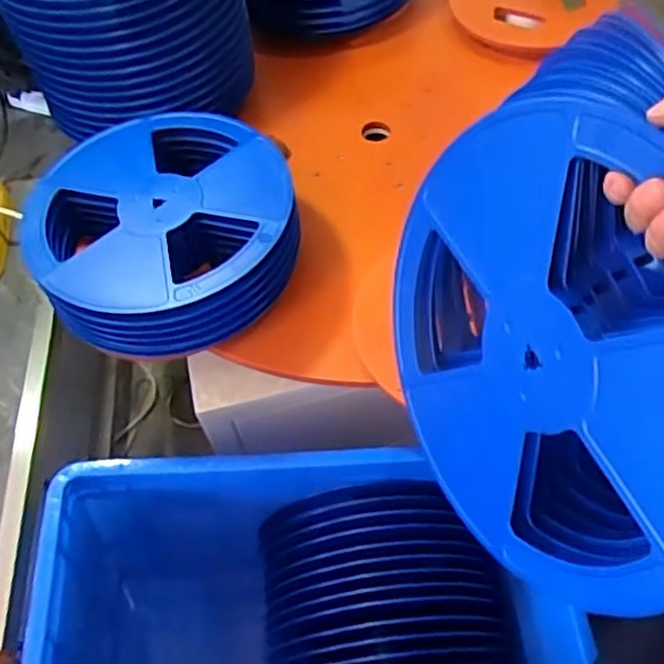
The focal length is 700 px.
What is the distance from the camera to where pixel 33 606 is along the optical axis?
740mm

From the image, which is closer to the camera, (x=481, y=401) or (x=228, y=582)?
(x=481, y=401)

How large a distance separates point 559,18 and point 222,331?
0.783 m

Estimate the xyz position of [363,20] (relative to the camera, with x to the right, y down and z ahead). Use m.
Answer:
(0.054, -0.529, 1.183)

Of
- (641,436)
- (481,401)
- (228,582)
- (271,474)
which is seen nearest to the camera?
(641,436)

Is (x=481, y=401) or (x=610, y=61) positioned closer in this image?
(x=610, y=61)

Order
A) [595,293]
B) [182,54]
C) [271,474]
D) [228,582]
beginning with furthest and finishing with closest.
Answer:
1. [228,582]
2. [182,54]
3. [271,474]
4. [595,293]

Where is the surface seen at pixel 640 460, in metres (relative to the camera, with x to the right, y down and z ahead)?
(0.179, 0.074, 0.403)

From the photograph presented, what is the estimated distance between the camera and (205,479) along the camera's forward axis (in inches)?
33.40

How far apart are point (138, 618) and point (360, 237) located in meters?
0.652

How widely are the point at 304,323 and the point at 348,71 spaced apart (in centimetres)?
52.7

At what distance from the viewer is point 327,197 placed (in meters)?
1.001

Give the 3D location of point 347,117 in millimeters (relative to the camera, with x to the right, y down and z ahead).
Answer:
(25, -341, 1112)

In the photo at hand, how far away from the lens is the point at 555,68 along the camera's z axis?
1.480 ft

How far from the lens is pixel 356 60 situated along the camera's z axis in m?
1.189

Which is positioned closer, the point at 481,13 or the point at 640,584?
the point at 640,584

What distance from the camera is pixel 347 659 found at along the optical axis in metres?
0.806

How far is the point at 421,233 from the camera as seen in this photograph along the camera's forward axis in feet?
1.780

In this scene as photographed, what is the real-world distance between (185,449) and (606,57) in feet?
3.858

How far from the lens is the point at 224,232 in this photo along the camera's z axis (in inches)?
33.89

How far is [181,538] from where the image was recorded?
3.330 feet

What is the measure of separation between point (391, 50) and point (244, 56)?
0.251m

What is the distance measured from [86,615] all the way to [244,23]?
3.006 ft
